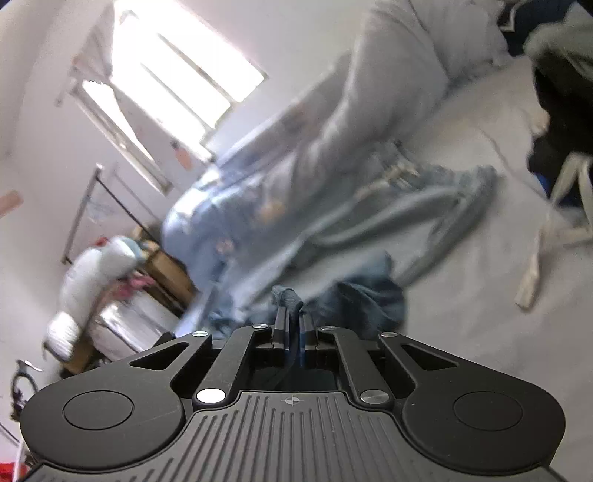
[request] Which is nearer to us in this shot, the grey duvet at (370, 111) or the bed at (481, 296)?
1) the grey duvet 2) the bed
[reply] 2)
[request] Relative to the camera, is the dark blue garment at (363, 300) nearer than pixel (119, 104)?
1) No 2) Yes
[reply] 2)
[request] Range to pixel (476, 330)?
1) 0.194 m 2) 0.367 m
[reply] 1)
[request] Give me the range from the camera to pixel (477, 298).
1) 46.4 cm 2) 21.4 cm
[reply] 2)
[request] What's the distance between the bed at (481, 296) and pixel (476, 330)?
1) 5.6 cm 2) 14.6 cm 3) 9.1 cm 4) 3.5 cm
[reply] 4)
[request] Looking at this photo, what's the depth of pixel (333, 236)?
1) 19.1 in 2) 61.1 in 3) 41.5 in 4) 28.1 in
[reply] 1)
